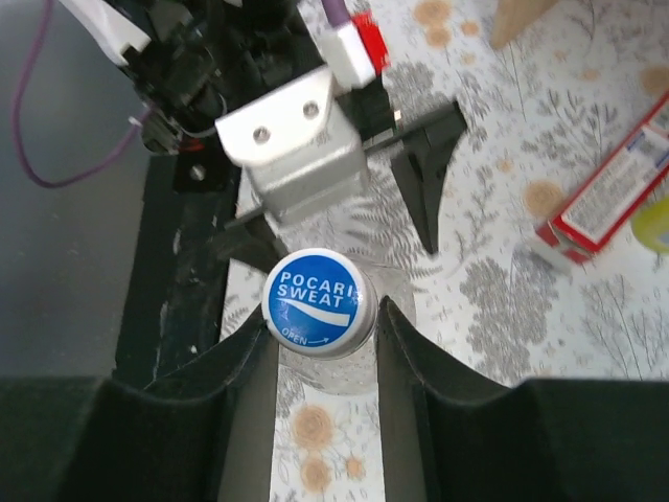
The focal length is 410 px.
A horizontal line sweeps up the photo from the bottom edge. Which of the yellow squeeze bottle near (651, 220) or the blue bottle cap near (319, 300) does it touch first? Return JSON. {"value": "the blue bottle cap"}
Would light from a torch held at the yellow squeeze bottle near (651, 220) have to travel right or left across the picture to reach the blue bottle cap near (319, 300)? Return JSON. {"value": "left"}
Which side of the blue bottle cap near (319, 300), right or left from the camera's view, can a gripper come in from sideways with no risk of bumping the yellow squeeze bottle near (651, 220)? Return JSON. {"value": "left"}
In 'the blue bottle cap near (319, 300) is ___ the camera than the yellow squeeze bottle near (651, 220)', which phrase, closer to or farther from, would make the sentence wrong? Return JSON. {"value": "farther from"}
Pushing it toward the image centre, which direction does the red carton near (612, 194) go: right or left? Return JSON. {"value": "left"}
